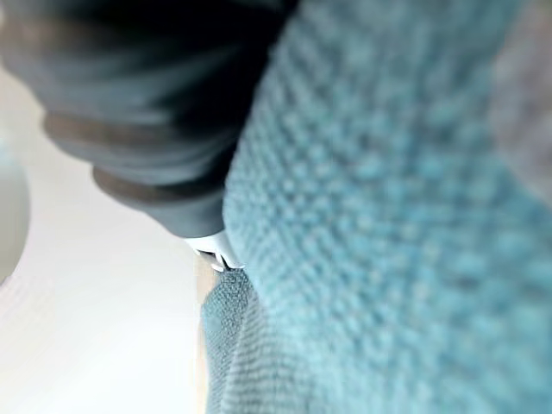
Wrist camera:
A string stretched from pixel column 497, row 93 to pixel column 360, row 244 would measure 55 millimeters.
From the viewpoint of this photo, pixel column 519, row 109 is 65 millimeters away.
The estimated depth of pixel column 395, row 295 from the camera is 48 millimeters.
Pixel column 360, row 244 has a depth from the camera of 52 millimeters.
